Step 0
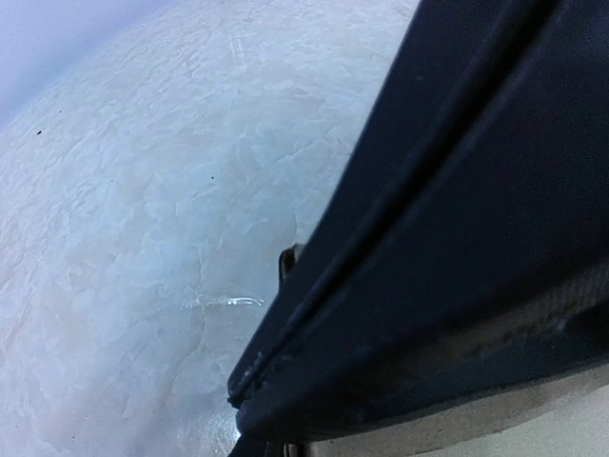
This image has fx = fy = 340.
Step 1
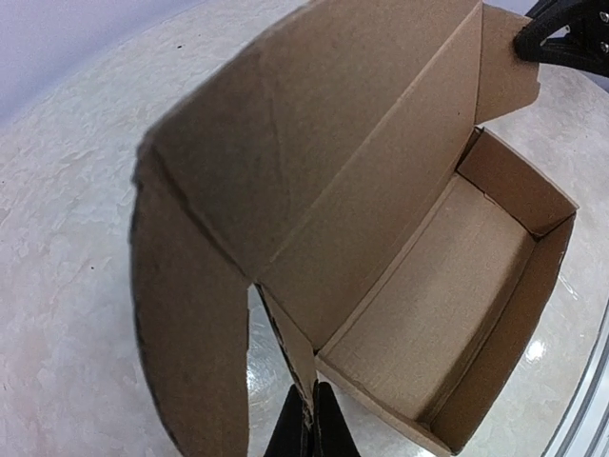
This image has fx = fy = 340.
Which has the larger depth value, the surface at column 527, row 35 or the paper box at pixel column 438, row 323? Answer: Between the paper box at pixel column 438, row 323 and the surface at column 527, row 35, the one that lies farther from the camera is the paper box at pixel column 438, row 323.
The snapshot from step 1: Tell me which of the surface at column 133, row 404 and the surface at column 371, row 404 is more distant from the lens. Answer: Between the surface at column 133, row 404 and the surface at column 371, row 404, the more distant from the lens is the surface at column 133, row 404.
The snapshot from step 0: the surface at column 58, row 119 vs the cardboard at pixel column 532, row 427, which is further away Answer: Measured from the camera, the farther of the surface at column 58, row 119 and the cardboard at pixel column 532, row 427 is the surface at column 58, row 119.
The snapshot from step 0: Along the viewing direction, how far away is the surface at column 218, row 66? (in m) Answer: The surface at column 218, row 66 lies at roughly 0.307 m from the camera.
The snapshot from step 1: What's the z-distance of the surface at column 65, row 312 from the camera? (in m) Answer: Measured from the camera, the surface at column 65, row 312 is 0.218 m away.
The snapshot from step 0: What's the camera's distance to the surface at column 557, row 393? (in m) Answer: Looking through the camera, the surface at column 557, row 393 is about 0.120 m away.
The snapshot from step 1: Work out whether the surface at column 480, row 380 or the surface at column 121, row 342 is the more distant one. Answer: As for the surface at column 480, row 380 and the surface at column 121, row 342, the farther away is the surface at column 121, row 342.
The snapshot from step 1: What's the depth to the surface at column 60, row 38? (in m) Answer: The surface at column 60, row 38 sits 0.365 m from the camera.
